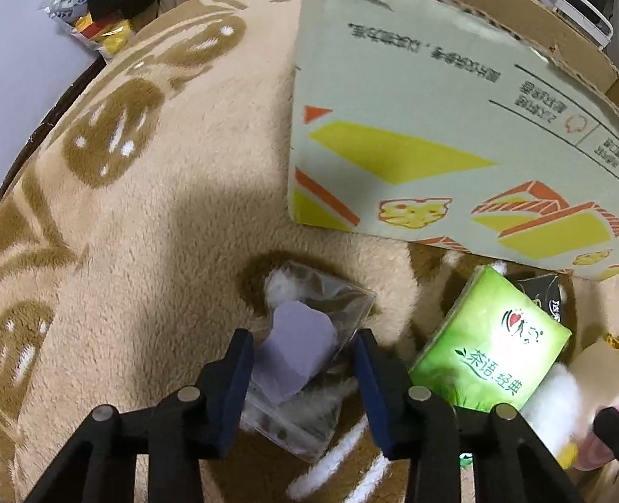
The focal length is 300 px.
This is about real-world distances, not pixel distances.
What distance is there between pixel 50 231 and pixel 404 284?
0.229 m

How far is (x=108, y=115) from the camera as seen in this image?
165 millimetres

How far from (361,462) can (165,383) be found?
3.92 inches

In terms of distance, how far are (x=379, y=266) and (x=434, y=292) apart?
0.110 ft

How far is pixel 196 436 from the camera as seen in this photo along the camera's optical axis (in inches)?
2.37

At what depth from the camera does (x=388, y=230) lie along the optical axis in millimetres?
131

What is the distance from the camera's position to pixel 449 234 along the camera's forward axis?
0.125m

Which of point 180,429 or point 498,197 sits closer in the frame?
point 180,429

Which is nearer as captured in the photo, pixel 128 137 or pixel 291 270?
pixel 291 270

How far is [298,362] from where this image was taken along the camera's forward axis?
4.37 inches

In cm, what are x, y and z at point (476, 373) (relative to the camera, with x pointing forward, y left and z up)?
(9.3, -6.4, -4.6)

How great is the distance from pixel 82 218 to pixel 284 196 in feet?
0.453

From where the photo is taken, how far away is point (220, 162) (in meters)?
0.155

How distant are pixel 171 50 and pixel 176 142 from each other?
12.3 cm

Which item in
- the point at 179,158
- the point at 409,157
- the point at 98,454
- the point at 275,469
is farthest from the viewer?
the point at 179,158

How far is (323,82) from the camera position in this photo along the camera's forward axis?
6.3 cm

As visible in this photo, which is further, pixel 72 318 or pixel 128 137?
pixel 128 137

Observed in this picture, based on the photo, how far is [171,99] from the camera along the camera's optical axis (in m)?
0.176

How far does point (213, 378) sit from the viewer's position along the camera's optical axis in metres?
0.081

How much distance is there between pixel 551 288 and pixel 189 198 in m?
0.208

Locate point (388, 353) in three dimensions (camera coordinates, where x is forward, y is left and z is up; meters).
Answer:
(0.128, -0.037, -0.047)

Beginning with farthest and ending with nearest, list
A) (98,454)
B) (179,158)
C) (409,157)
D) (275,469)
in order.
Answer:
(179,158) > (275,469) > (409,157) > (98,454)

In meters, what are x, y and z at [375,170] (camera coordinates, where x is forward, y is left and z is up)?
(0.093, -0.021, 0.026)
